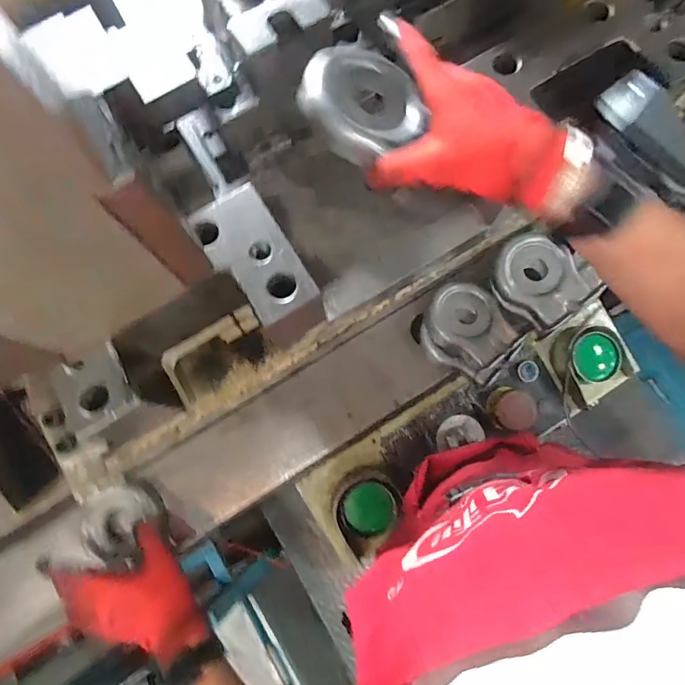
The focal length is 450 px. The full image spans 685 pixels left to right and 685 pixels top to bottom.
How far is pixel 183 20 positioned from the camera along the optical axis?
494 millimetres

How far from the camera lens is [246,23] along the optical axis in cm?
42.7

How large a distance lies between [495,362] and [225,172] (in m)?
0.40

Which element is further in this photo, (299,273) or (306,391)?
(306,391)

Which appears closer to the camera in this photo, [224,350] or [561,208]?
[561,208]

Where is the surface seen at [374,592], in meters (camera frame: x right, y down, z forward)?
(0.023, 0.178, 0.316)

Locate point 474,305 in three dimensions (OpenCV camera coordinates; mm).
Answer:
(174, -49, 588)

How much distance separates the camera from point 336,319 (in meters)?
0.50

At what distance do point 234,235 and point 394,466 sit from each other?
35.9 centimetres

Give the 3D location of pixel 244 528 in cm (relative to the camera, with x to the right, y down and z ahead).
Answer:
(-32.2, 61.0, 146.4)

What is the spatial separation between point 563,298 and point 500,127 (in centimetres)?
34.3

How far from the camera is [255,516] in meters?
1.48

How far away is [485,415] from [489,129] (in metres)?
0.40

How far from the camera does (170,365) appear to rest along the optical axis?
0.52 meters

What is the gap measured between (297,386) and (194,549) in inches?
20.92

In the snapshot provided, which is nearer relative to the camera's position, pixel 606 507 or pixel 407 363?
pixel 606 507

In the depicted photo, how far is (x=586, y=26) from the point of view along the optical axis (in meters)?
0.49

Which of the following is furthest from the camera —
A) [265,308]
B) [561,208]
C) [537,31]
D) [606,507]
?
[537,31]

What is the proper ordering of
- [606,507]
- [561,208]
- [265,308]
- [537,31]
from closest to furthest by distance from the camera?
[606,507]
[561,208]
[265,308]
[537,31]

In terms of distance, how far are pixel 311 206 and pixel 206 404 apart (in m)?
0.28

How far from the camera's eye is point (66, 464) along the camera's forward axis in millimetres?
425

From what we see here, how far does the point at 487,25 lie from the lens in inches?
22.35

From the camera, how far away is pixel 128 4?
491 mm
